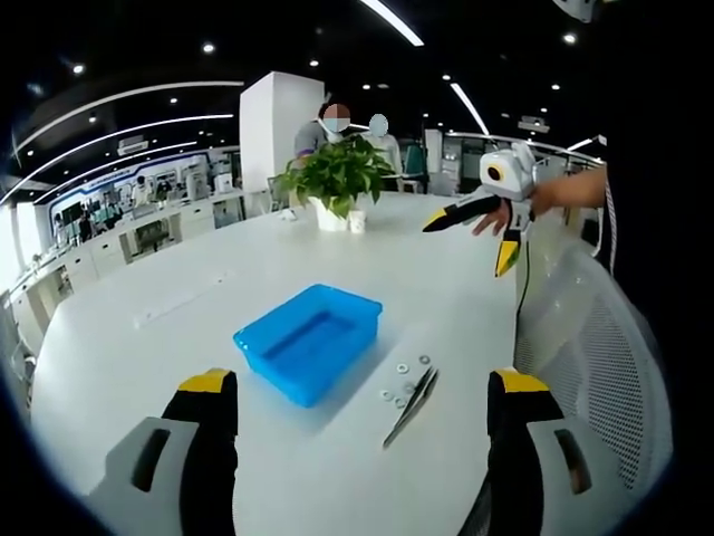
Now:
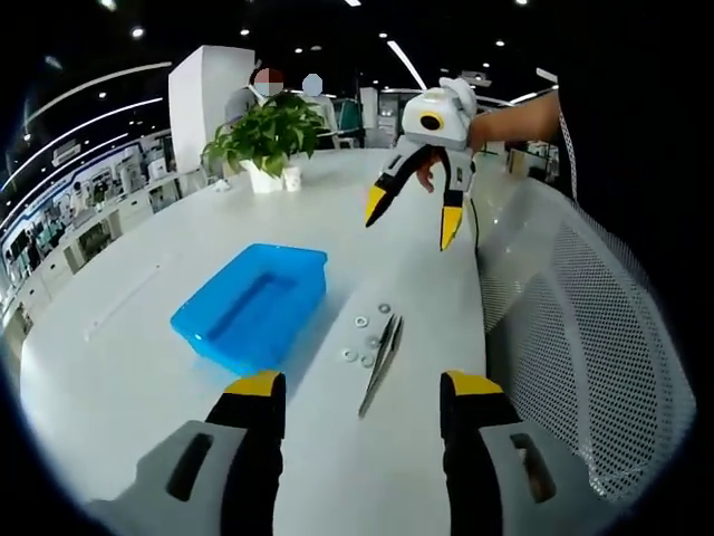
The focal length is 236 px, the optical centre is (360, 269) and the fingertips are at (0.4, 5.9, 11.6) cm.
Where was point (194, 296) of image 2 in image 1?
[258, 320]
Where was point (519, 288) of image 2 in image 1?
[549, 352]
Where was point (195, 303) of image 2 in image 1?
[258, 326]
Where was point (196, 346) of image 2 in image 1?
[251, 362]
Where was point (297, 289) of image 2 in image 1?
[351, 332]
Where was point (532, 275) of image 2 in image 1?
[563, 342]
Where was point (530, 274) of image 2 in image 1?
[561, 340]
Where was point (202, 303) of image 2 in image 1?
[264, 327]
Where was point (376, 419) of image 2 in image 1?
[400, 451]
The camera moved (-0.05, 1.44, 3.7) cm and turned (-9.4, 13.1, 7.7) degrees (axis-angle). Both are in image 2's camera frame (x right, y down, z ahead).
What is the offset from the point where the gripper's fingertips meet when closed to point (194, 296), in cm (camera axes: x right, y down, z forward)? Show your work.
Same point in image 1: (258, 320)
Lens distortion: too large to triangulate
Estimated depth ≈ 21.4 cm
Right of the camera ≈ -18.5 cm
Down from the camera ≈ 3.0 cm
Offset = (right, down, depth) - fingertips = (-18.5, 3.0, 21.4) - (0.4, 5.9, 11.6) = (-18.9, -2.9, 9.8) cm
If I closed now, would that point be between the fingertips? no
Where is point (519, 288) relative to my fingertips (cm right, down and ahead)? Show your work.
Same point in image 1: (549, 352)
Lens distortion: too large to triangulate
Estimated depth ≈ 25.9 cm
Right of the camera ≈ 20.9 cm
Down from the camera ≈ 2.5 cm
Offset = (right, down, depth) - fingertips = (20.9, 2.5, 25.9) - (0.4, 5.9, 11.6) = (20.5, -3.4, 14.3) cm
If I closed now, would that point be between the fingertips? no
